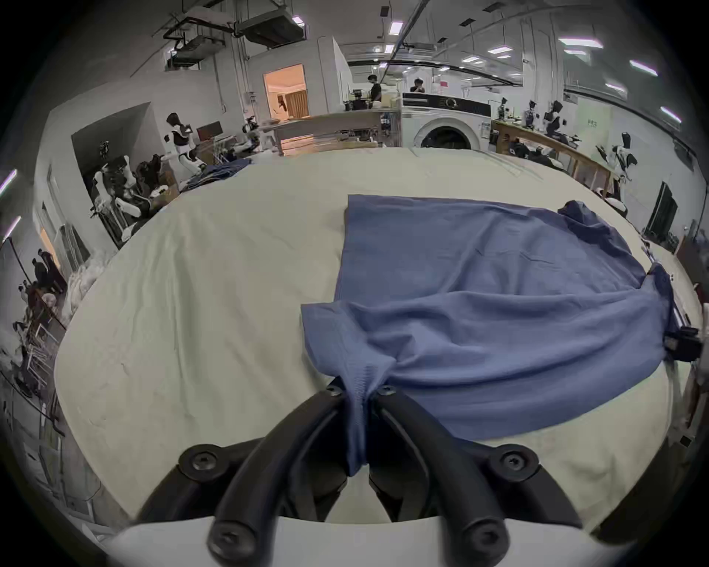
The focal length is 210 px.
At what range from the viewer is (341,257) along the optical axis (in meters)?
0.24

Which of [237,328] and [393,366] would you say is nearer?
[393,366]

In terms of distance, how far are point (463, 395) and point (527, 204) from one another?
0.43 metres

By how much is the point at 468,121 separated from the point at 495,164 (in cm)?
68.1

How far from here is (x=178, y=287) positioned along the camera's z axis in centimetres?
23.2

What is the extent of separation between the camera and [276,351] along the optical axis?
0.544 feet

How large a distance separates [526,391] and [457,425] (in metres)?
0.07

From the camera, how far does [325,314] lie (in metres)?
0.18

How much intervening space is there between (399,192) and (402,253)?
0.19 meters

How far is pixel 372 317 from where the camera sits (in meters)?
0.18

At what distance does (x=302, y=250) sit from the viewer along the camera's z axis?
0.26 metres

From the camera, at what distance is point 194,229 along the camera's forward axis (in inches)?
13.87

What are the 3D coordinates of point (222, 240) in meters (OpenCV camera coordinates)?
(-0.221, -0.074, 0.303)

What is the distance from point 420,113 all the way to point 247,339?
135.3 cm

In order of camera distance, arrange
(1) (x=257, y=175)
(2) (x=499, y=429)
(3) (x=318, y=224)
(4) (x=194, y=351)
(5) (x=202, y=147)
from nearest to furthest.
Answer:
1. (2) (x=499, y=429)
2. (4) (x=194, y=351)
3. (3) (x=318, y=224)
4. (1) (x=257, y=175)
5. (5) (x=202, y=147)

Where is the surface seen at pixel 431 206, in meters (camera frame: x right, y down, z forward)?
(0.117, -0.118, 0.292)

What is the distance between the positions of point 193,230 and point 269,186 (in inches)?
8.59

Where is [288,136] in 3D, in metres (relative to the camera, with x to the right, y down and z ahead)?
(-0.458, -1.029, 1.180)

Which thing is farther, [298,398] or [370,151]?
[370,151]

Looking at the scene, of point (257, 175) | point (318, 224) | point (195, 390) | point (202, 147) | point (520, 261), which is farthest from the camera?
point (202, 147)

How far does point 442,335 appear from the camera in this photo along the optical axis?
16.7 centimetres

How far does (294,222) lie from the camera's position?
31.1 cm
